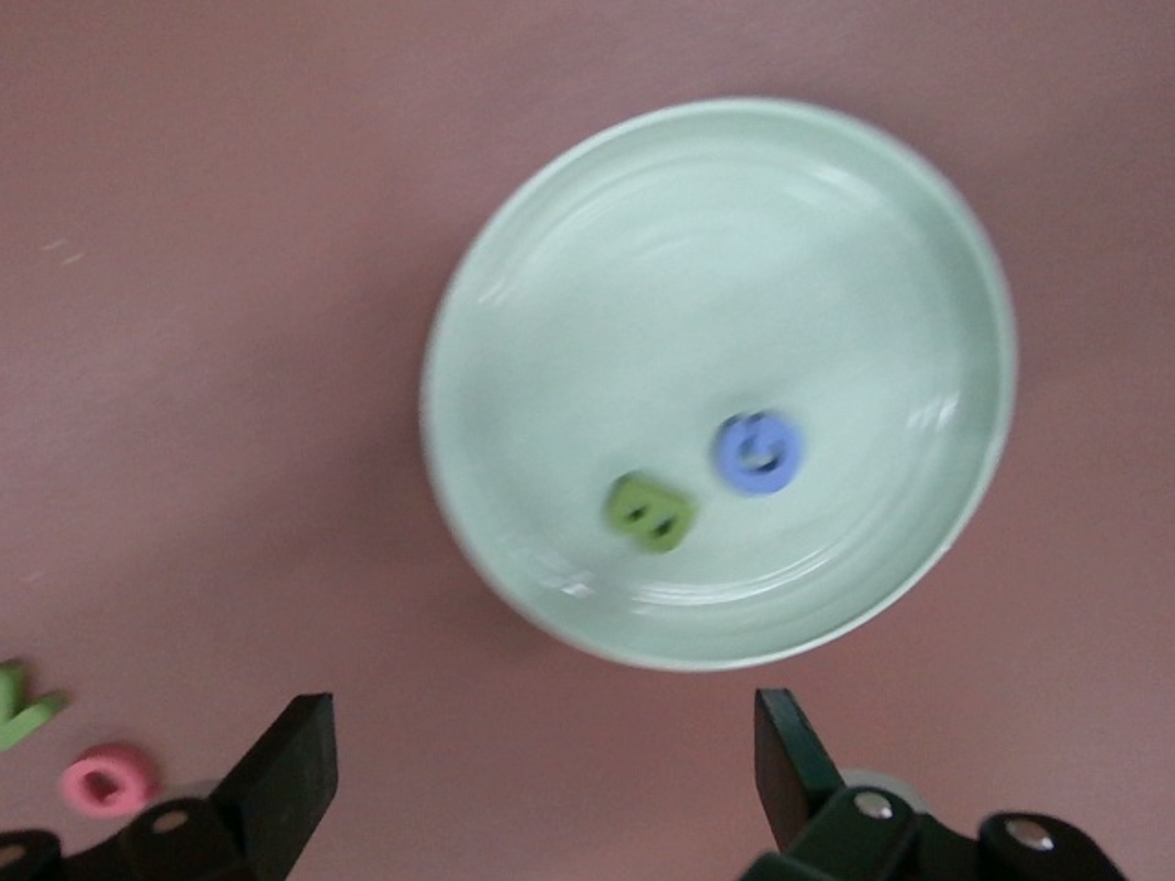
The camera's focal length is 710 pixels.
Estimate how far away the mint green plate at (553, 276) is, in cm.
23.1
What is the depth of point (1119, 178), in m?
0.243
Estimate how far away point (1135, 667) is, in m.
0.309
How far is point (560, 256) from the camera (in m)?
0.240
